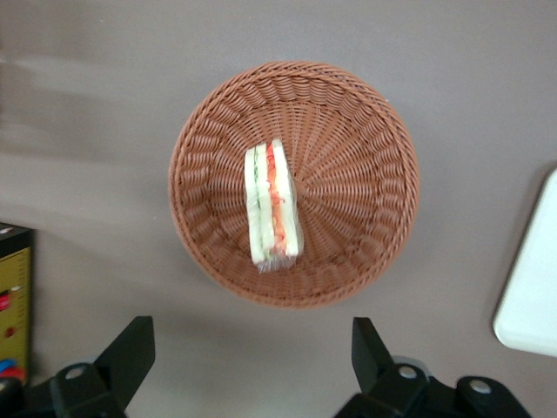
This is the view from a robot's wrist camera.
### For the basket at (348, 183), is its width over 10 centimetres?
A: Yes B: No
A

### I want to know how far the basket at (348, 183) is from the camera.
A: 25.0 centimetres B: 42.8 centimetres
B

